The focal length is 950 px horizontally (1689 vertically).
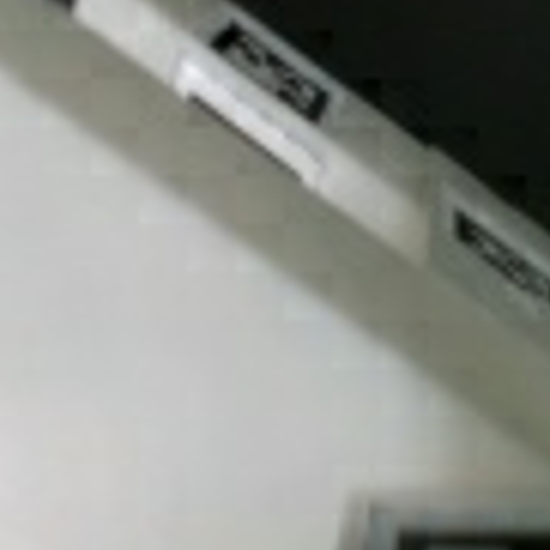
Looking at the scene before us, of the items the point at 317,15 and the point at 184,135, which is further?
the point at 317,15

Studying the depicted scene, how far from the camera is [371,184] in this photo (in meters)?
0.153

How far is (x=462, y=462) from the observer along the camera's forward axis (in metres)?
0.090

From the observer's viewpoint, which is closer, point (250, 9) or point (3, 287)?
point (3, 287)

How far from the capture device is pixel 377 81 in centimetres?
18.7

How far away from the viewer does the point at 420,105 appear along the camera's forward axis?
18.6cm

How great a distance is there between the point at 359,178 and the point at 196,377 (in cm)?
6.6

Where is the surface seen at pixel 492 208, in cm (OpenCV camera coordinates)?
(3.8, -0.7, 16.5)

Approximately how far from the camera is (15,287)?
0.312 ft

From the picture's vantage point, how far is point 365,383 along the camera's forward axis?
9.0 centimetres

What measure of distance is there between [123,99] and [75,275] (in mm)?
13

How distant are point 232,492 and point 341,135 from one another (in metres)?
0.077

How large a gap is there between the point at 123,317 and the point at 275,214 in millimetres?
16

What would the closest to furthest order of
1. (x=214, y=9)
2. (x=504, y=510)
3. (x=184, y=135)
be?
(x=504, y=510)
(x=184, y=135)
(x=214, y=9)

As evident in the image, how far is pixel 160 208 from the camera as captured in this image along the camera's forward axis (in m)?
0.092

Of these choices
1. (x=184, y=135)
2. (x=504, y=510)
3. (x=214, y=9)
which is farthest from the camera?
(x=214, y=9)

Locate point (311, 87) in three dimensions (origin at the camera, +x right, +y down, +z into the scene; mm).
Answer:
(7, -19, 176)

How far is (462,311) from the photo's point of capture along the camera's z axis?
10.4 cm

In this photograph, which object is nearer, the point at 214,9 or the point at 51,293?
the point at 51,293

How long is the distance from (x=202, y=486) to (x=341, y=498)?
13mm

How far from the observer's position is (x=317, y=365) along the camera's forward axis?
0.298 feet

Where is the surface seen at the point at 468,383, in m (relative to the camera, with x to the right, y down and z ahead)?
(0.019, 0.006, 0.092)

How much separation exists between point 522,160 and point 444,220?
0.049 meters
